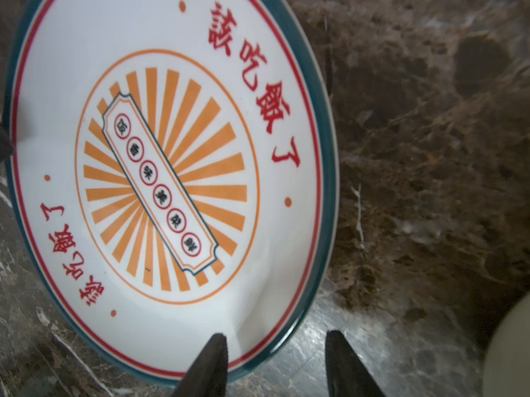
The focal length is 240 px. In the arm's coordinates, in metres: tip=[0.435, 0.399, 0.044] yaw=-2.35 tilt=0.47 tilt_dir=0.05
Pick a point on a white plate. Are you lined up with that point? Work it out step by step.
White plate: pixel (172, 166)
Spot straight below the gripper: (285, 326)
Gap right in the picture ≈ -0.059 m
Gap up in the picture ≈ 0.067 m
Picture right, in the arm's axes = (cos(yaw), sin(yaw)) = (cos(-2.35), sin(-2.35)) = (-0.703, -0.711)
Picture up, in the arm's axes = (-sin(yaw), cos(yaw)) = (0.711, -0.703)
Move = gap right * picture right + gap up * picture up = -0.059 * (-0.703, -0.711) + 0.067 * (0.711, -0.703) = (0.089, -0.005) m
New position = tip + move = (0.435, 0.399) + (0.089, -0.005) = (0.524, 0.394) m
Length of the move = sqrt(0.089^2 + (-0.005)^2) = 0.089 m
Lined up (within 0.02 m)? 0.089 >= 0.02, so no
